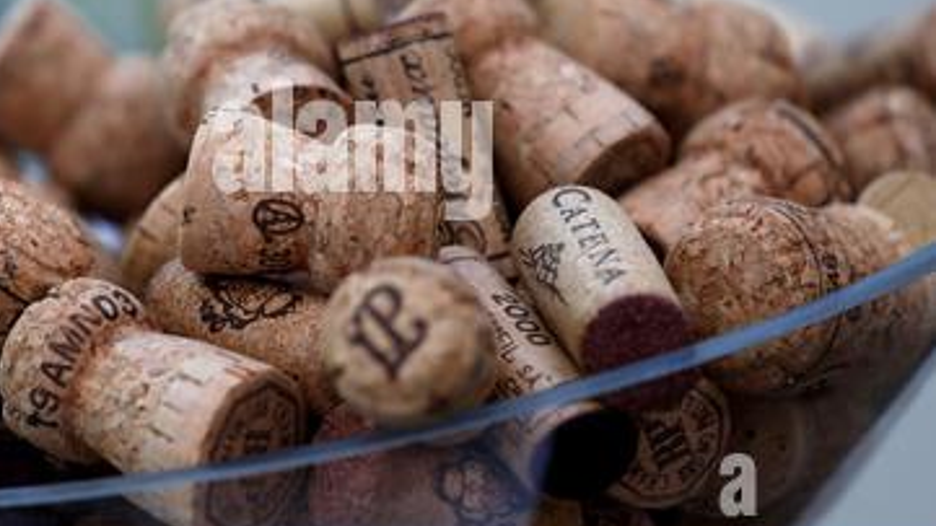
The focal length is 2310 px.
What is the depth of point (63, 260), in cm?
35.4
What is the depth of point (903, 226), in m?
0.374
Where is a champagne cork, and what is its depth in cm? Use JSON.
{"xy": [156, 387], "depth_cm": 32.8}
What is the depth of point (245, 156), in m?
0.348
